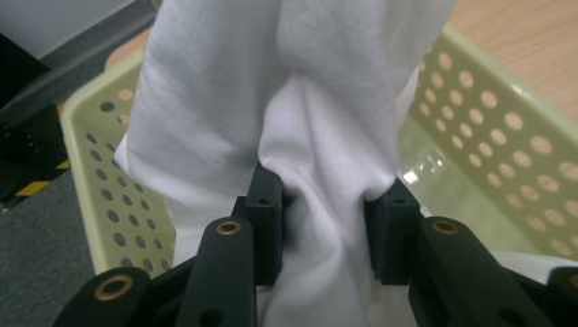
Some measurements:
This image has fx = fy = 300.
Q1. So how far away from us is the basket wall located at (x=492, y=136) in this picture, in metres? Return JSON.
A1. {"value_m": 0.154}

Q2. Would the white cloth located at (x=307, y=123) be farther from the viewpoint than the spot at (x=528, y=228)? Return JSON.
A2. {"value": false}

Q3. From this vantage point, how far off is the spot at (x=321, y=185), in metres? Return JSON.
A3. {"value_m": 0.086}

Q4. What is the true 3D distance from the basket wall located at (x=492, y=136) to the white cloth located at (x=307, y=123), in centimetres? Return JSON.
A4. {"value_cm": 12.3}

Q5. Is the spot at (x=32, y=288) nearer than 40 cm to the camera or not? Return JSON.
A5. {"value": false}

